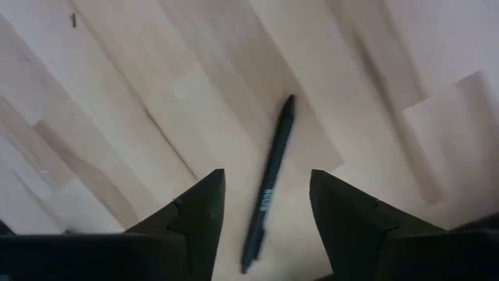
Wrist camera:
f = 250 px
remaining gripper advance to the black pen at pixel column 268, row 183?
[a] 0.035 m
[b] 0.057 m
b

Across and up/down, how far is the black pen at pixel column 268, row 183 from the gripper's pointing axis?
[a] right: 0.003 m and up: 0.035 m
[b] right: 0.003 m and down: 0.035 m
b

